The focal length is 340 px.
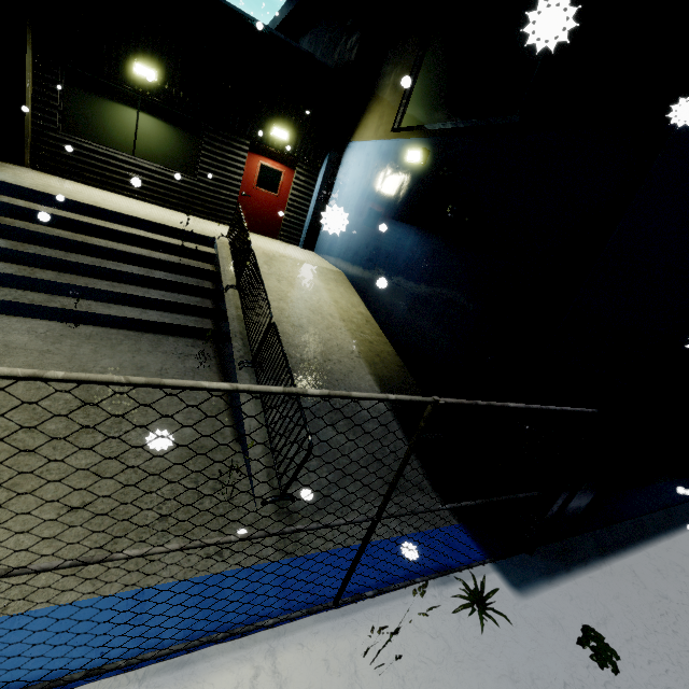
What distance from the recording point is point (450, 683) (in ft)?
8.79

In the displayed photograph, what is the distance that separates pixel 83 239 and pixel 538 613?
29.0 feet

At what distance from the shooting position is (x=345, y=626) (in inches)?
110

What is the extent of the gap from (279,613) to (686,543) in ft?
22.9

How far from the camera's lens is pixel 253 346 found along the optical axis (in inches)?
219

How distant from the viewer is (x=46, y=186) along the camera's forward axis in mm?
7066

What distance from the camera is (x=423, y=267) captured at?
700cm

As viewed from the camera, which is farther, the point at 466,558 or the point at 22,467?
the point at 466,558

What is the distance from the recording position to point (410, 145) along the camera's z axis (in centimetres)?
789

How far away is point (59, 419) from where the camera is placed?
372 centimetres

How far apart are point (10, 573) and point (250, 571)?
5.96 ft

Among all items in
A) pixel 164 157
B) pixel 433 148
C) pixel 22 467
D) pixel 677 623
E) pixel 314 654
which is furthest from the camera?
pixel 164 157

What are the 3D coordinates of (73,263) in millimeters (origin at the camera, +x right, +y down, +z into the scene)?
(-4728, -1419, 6016)

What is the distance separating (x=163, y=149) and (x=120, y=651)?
1065 cm

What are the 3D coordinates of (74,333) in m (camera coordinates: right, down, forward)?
(-4.12, -0.17, 5.26)

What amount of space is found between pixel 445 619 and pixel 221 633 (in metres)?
1.97

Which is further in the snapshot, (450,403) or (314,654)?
(314,654)

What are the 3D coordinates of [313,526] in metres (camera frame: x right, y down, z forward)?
(-0.20, 1.20, 2.27)

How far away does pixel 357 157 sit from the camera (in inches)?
394

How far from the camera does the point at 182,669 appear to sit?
2.24 m

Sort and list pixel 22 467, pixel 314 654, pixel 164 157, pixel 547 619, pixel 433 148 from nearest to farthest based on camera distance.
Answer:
pixel 314 654 → pixel 22 467 → pixel 547 619 → pixel 433 148 → pixel 164 157

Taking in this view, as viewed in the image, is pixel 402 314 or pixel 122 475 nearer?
pixel 122 475

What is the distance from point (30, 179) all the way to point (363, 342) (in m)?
7.76
